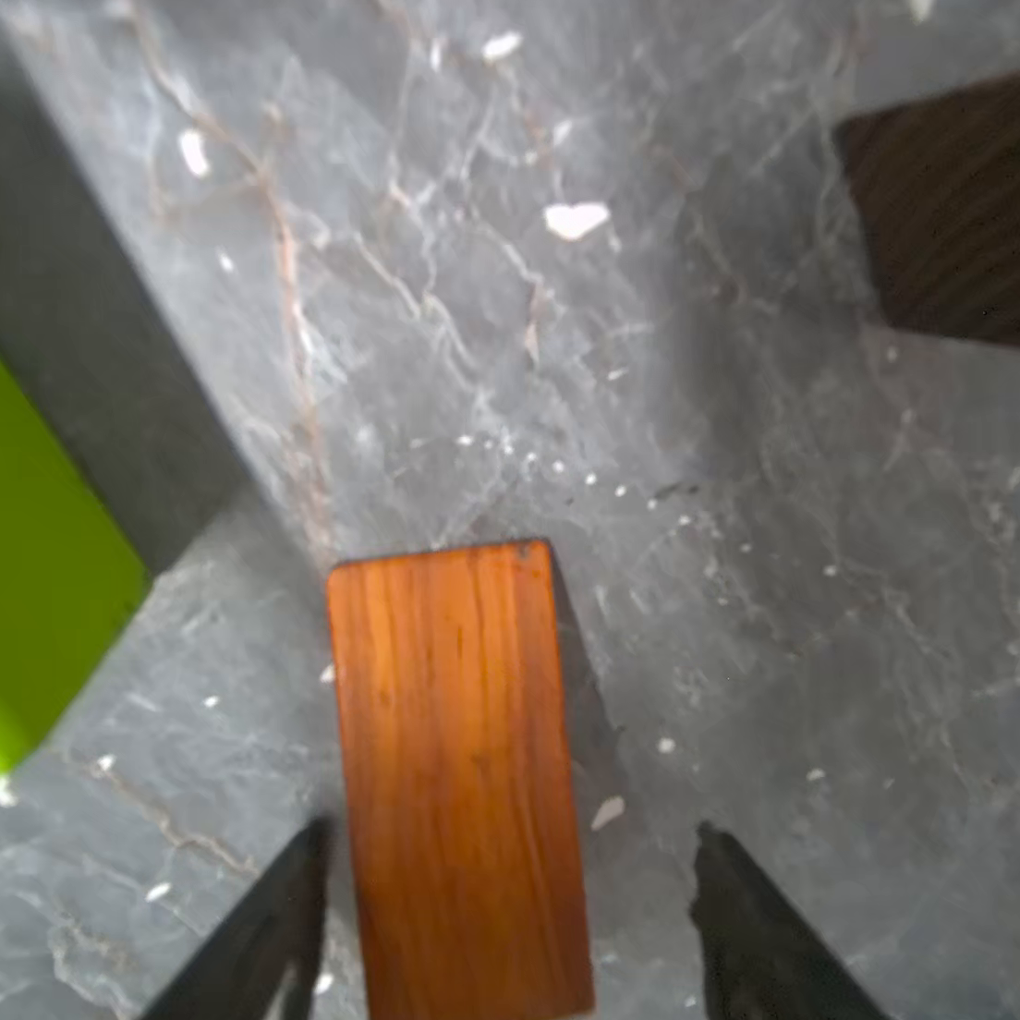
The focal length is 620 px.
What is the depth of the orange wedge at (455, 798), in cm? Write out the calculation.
Actual size ~ 2.8 cm
Edge pixels: (349, 809), (571, 788)
Apparent size = sqrt((571 - 349)**2 + (809 - 788)**2) = 223 px
Depth = focal length * actual size / apparent size = 620 * 2.8 / 223 = 7.8 cm
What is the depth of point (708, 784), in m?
0.10
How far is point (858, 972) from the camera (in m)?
0.13
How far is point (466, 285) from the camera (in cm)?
7.0
